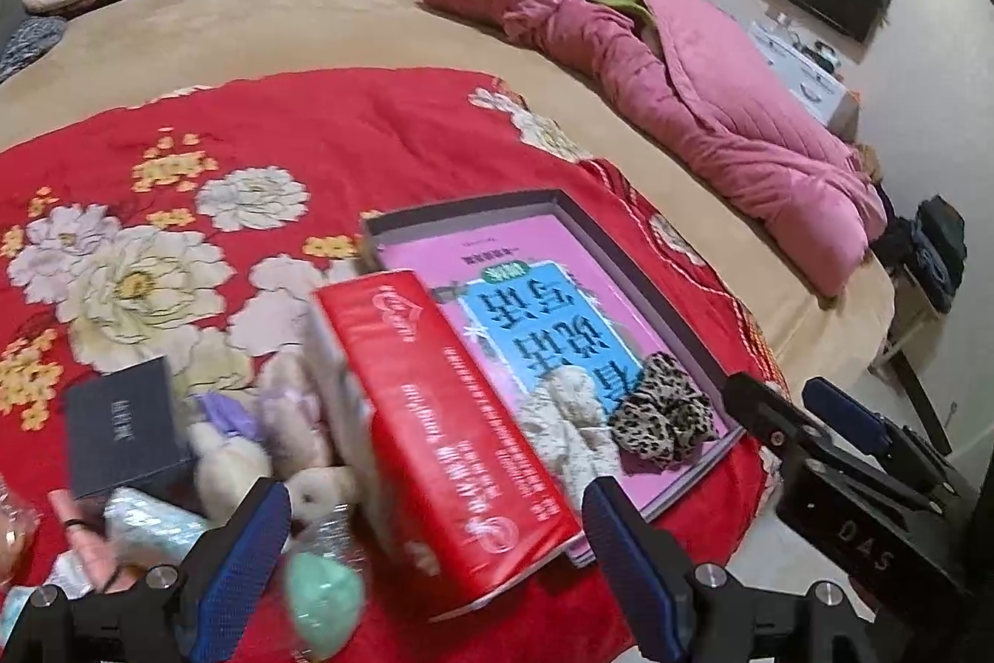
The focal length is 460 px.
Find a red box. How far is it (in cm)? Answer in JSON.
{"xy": [463, 503], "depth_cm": 18.8}
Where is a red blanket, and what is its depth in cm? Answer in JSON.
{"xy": [208, 213], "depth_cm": 37.6}
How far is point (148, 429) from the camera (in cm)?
20.1
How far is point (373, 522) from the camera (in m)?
0.233
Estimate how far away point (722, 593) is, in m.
0.065
